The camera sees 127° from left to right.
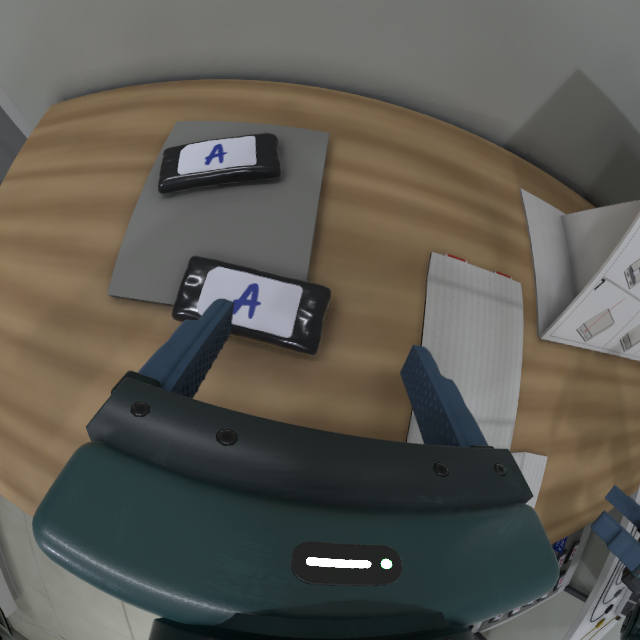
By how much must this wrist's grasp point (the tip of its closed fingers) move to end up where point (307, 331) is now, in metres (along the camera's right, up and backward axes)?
(-0.009, 0.003, -0.037)

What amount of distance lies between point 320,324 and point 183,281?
0.100 meters

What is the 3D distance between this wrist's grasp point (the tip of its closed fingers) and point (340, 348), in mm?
65

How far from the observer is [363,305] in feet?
0.733

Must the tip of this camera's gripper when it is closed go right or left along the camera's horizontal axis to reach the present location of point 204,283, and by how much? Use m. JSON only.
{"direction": "left", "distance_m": 0.079}

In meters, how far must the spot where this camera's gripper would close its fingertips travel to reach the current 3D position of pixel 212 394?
0.101

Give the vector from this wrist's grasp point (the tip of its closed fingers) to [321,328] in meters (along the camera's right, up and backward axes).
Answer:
(0.000, 0.005, -0.043)

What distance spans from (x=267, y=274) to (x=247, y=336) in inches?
1.72

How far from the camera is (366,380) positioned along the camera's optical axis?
0.214 m

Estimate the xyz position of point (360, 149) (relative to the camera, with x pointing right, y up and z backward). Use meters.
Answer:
(0.040, 0.170, -0.253)

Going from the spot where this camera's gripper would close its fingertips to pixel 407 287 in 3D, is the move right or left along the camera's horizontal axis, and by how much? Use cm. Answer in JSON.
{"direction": "right", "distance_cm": 7.1}

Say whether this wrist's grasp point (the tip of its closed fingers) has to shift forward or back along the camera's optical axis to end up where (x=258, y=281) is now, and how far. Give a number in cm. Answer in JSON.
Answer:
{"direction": "forward", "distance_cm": 3.6}

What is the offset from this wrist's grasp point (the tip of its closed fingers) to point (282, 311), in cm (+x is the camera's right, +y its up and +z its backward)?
(-2.6, 1.6, -3.6)

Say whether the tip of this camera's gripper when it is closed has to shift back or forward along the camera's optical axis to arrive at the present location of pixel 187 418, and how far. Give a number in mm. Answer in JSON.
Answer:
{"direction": "back", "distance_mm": 96}

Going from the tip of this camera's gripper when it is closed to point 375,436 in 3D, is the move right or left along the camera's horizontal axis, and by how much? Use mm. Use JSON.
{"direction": "right", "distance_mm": 41}

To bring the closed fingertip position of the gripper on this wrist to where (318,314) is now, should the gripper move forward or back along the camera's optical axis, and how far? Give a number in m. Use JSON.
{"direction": "forward", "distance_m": 0.040}

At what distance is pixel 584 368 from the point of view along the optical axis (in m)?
0.253

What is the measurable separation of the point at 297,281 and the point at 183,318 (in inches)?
3.23

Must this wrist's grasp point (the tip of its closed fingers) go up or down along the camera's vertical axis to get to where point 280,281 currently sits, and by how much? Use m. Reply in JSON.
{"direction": "up", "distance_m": 0.036}

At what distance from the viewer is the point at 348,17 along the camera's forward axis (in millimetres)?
176
